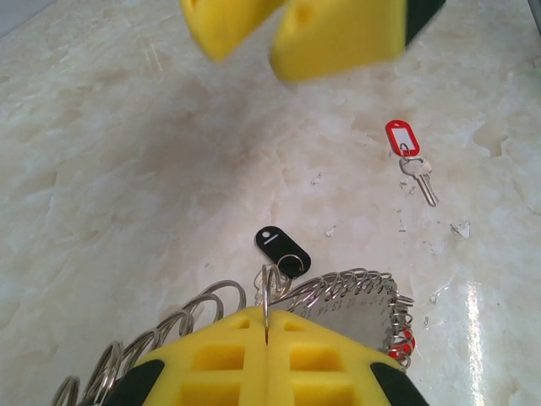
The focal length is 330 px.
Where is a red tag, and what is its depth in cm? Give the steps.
Position in the image: (402, 139)
Edges: (390, 142), (414, 134)
Size in the image = √((414 − 390)² + (142 − 134)²) = 25 px
Real size ≈ 2.4 cm
Distance = focal length × real size ÷ size in the image = 330 × 2.4 ÷ 25 = 31.7 cm
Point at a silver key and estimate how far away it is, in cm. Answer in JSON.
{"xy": [419, 172], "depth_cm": 27.9}
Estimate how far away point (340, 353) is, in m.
0.069
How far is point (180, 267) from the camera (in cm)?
23.9
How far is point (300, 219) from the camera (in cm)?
25.8
